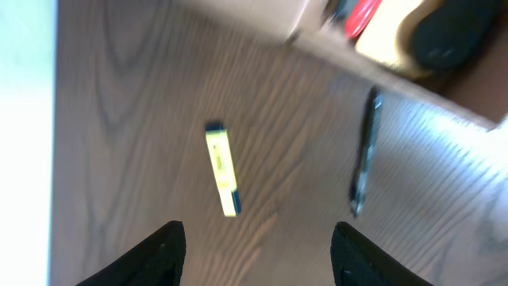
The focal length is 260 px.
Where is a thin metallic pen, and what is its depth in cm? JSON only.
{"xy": [375, 102], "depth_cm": 25.2}
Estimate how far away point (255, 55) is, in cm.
27.1
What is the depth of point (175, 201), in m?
0.359
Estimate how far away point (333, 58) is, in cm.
25.2
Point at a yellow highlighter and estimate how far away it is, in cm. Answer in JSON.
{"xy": [217, 142], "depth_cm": 29.8}
